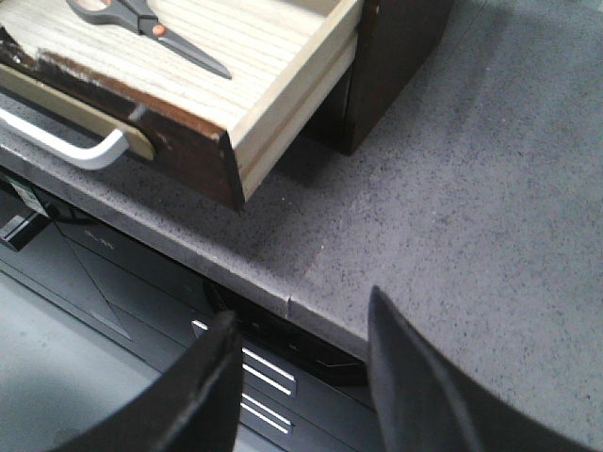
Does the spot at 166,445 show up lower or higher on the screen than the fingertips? Lower.
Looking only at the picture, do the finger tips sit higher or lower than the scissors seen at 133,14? Lower.
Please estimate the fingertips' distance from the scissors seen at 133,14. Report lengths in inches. About 14.8 inches.
